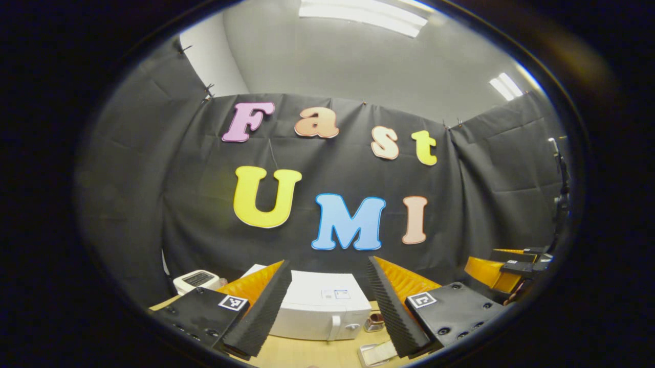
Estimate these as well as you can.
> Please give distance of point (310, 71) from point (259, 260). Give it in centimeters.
251.0 centimetres
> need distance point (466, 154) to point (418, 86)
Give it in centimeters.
159.9 centimetres
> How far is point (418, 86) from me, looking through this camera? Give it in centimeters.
164.7 centimetres
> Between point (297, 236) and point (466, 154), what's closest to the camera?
point (297, 236)
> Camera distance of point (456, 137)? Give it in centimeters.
97.1 centimetres
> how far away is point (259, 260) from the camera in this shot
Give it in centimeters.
65.8 centimetres
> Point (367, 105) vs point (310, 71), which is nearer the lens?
point (367, 105)
